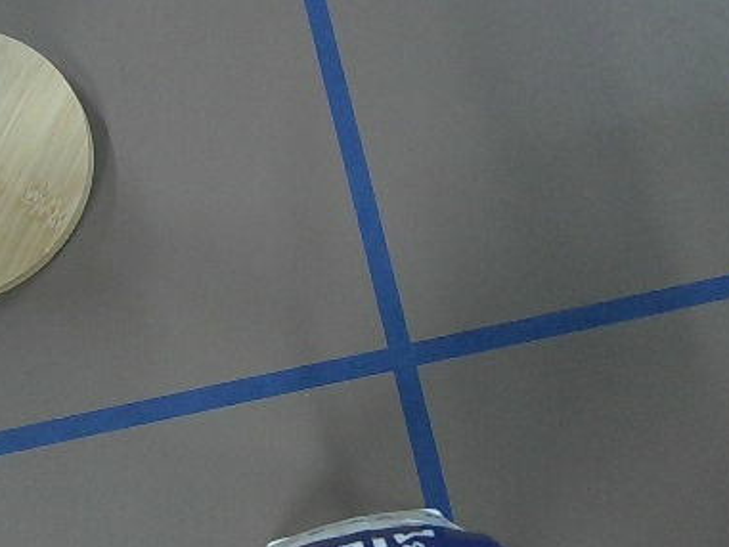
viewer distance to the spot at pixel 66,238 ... 0.379m.
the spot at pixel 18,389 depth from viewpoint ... 0.371m.
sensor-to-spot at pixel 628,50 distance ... 0.416m.
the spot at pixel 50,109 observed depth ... 0.386m.
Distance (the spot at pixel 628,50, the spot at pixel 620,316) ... 0.123m.
